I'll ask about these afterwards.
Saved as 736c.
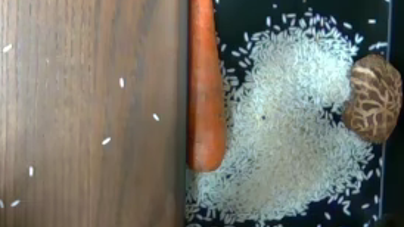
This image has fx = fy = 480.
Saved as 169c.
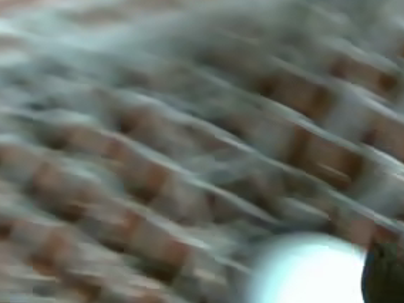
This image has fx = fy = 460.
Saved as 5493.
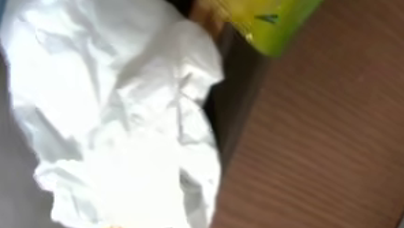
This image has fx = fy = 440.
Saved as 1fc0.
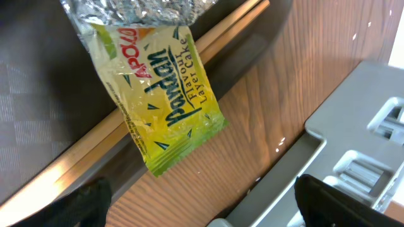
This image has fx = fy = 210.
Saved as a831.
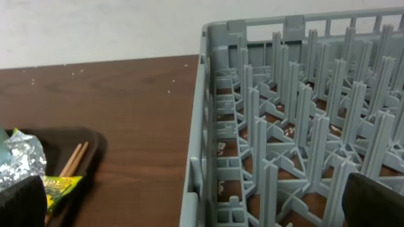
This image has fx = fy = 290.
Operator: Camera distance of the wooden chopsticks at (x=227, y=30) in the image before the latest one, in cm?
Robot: 12.7 centimeters.
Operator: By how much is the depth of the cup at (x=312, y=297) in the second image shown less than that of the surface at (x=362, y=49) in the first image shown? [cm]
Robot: 6.0 centimeters.
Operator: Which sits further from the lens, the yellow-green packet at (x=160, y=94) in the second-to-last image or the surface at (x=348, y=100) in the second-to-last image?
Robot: The surface at (x=348, y=100) in the second-to-last image.
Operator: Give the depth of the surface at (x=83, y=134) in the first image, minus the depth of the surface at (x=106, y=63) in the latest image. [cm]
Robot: -29.4 centimeters.
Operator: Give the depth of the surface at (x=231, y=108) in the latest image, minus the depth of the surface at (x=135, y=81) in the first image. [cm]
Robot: 8.8 centimeters.
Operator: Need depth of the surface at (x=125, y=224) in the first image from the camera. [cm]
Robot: 33.7 centimeters.
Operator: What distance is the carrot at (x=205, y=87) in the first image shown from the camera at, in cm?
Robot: 31.3 centimeters.
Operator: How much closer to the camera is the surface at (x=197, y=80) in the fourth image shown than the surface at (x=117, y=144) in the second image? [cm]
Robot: 22.2 centimeters.
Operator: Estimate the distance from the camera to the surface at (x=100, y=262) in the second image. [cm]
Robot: 31.9 centimeters.
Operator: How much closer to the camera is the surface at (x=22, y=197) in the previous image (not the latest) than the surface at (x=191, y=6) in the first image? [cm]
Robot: 21.1 centimeters.
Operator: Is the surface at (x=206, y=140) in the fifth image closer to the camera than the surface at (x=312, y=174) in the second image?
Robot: Yep.
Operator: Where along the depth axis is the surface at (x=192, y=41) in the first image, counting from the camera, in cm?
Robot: 31.2 centimeters.
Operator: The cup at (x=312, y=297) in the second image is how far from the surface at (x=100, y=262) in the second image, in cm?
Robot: 14.2 centimeters.
